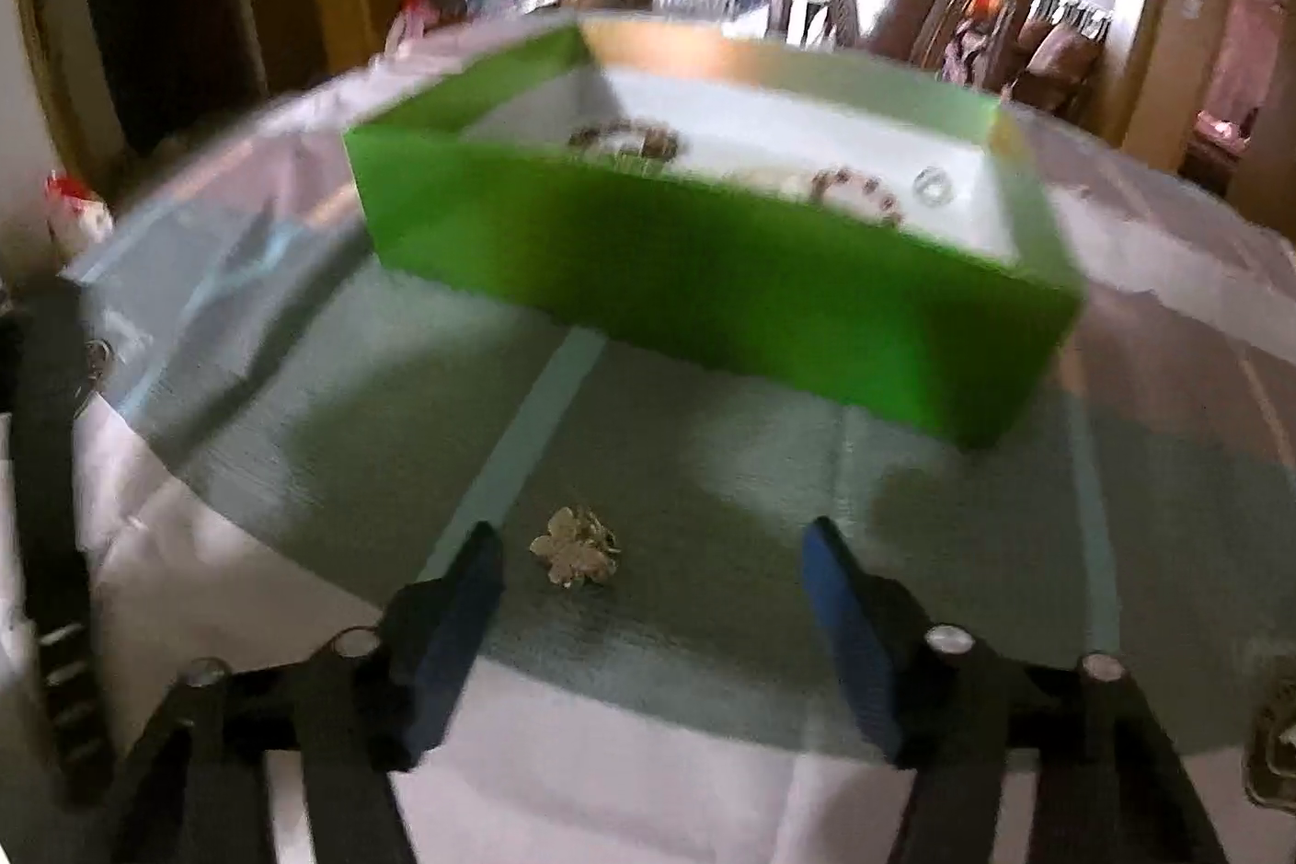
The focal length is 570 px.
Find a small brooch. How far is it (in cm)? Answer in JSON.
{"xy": [576, 548], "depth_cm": 14.1}
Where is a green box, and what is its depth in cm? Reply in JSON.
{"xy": [709, 284], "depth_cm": 17.9}
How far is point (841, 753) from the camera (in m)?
0.12
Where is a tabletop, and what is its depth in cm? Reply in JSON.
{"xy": [755, 800], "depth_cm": 10.9}
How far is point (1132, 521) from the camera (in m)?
0.16
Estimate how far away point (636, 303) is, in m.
0.20
